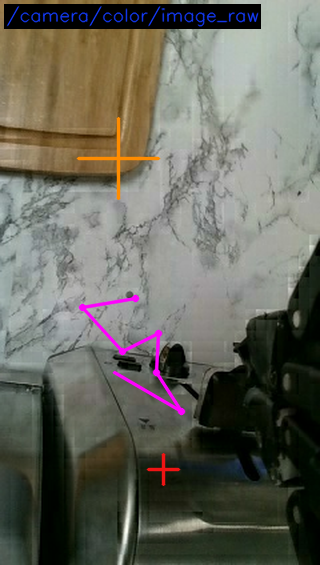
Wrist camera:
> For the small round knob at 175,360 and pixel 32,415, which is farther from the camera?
the small round knob at 175,360
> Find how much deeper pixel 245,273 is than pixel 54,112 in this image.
0.081 metres
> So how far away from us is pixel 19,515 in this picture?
0.101 metres
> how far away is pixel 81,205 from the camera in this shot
0.306 metres
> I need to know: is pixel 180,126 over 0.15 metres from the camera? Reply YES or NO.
YES
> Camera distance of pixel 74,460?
0.170 metres
